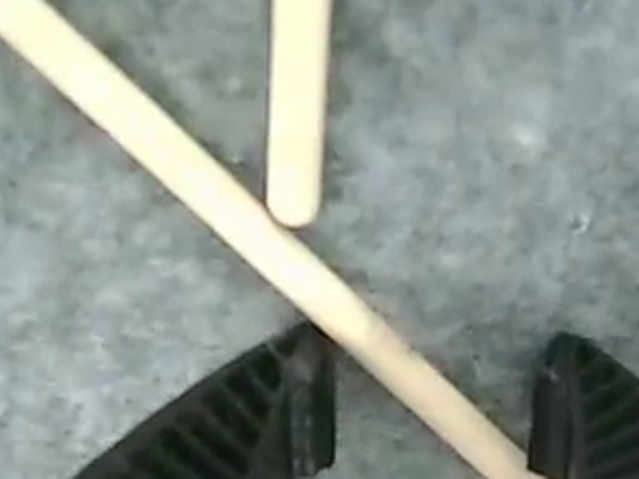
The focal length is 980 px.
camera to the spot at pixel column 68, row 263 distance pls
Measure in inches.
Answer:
5.5
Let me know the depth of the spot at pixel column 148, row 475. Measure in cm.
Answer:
10.4
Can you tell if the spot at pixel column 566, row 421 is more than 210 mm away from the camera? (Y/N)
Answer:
N
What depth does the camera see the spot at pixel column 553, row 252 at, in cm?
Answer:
13.3
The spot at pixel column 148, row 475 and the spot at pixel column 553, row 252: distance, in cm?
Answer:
6.2
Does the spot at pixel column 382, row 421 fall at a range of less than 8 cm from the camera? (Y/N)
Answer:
N
